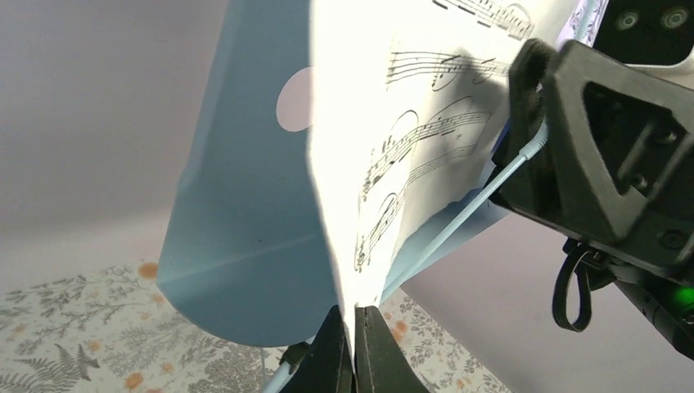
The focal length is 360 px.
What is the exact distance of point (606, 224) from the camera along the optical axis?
13.4 cm

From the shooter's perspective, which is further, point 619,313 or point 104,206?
point 619,313

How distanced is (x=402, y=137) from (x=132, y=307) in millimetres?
637

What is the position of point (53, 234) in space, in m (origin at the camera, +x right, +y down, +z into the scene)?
(-0.434, 0.057, 0.515)

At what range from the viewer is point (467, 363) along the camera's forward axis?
787 mm

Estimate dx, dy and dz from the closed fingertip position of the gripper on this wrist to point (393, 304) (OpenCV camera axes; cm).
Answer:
(10.6, 22.7, 75.6)

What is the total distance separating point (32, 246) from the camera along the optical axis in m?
0.503

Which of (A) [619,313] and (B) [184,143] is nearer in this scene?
(B) [184,143]

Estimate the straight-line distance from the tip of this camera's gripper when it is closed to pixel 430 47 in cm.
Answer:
8.0

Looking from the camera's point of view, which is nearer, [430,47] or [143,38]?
[430,47]

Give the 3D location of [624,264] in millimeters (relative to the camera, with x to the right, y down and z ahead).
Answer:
(154, 39, 195)

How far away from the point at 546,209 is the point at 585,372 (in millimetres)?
789

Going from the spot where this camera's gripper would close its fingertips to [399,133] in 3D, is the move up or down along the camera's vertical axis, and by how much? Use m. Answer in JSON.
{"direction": "up", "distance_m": 0.053}

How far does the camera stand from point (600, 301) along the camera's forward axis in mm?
698

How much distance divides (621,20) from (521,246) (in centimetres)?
67.9

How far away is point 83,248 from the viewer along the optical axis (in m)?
0.563

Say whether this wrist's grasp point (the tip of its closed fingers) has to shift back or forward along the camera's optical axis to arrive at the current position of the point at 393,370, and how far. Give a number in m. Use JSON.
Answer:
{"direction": "back", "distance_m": 0.035}

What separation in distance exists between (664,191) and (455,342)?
0.783 metres

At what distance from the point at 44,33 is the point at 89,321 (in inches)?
15.89

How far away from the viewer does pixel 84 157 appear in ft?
1.577

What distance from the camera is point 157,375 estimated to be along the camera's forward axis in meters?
0.512

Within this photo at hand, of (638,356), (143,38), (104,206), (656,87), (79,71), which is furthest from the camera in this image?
(638,356)

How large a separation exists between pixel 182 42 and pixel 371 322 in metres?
0.523

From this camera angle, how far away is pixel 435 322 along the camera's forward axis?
857mm

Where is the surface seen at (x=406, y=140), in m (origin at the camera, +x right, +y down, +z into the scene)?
(0.018, -0.018, 0.113)

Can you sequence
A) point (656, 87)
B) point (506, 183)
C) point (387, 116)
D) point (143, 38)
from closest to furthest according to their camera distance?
point (387, 116)
point (656, 87)
point (506, 183)
point (143, 38)

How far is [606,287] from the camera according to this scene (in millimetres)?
687
